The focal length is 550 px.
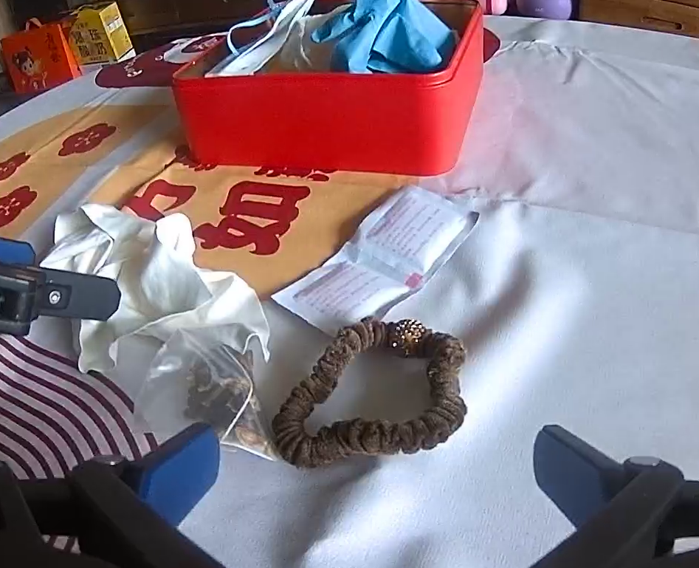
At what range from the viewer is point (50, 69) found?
200.9cm

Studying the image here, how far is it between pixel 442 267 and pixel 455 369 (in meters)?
0.066

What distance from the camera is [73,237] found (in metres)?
0.266

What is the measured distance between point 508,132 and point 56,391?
29.9 centimetres

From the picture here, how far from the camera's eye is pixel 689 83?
379 mm

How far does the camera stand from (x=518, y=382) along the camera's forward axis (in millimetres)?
194

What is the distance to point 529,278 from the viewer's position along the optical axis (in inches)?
9.10

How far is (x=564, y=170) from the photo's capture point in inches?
11.66

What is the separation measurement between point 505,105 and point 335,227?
0.174 m

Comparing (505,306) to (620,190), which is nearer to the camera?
(505,306)

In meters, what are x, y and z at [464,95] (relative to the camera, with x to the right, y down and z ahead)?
(0.070, -0.116, 0.320)

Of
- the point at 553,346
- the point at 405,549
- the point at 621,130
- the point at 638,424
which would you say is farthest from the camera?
the point at 621,130

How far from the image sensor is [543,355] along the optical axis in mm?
202

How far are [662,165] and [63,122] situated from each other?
503 millimetres

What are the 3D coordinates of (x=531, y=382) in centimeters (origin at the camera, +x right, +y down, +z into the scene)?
(6.7, 3.7, 19.4)

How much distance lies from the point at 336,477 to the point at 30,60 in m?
2.572

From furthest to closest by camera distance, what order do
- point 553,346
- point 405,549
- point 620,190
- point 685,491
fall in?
1. point 620,190
2. point 553,346
3. point 405,549
4. point 685,491

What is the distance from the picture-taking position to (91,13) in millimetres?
1775

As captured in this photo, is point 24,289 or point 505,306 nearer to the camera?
point 24,289

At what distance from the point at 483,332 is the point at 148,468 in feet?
0.491

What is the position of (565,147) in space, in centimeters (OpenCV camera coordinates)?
(13.2, -8.6, 31.5)

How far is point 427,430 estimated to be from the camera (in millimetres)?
165

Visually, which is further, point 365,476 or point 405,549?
point 365,476
